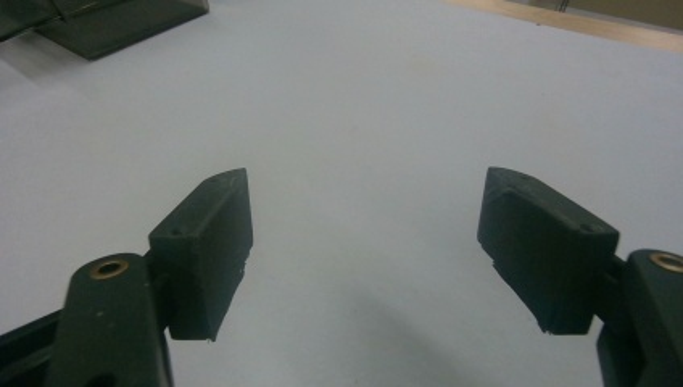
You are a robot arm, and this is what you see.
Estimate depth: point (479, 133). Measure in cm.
Around 22.7 centimeters.
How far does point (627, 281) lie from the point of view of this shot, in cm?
Approximately 6.5 centimeters.
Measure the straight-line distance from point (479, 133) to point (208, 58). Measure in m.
About 0.232 meters, straight-line.
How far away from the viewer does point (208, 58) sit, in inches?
Depth: 11.9 inches.
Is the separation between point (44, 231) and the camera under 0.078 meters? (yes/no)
no
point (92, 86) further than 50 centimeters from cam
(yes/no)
no
